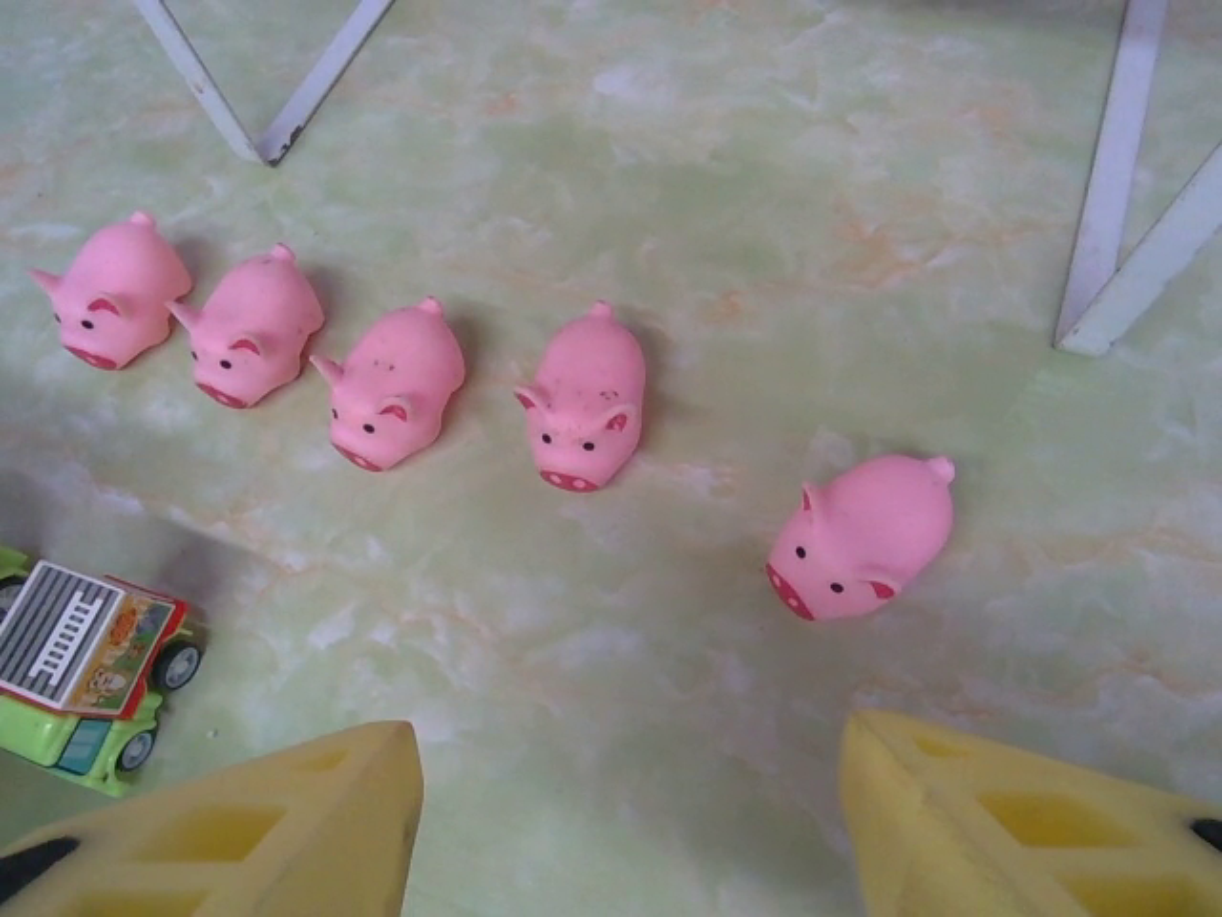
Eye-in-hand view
<question>Were the wrist camera rolled upside down about its lens axis, would the pink-top toy at (867, 530) show up to the right or left of the truck?</question>
<answer>Left</answer>
<question>Drawing a vertical line through the truck, how many of the pink-top toy at (867, 530) and the truck lie strictly to its right in the picture: none or one?</question>
<answer>One</answer>
